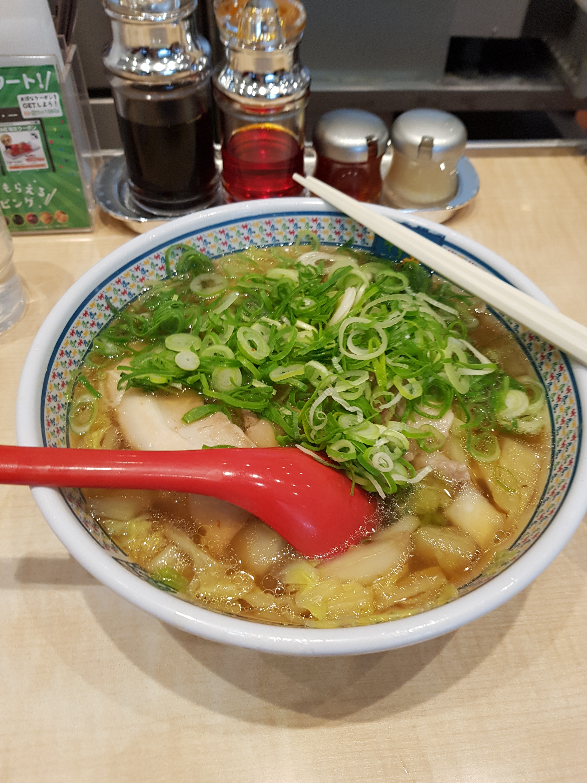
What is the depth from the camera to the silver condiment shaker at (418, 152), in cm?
40.8
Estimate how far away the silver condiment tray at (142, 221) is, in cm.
42.1
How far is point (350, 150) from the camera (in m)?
0.380
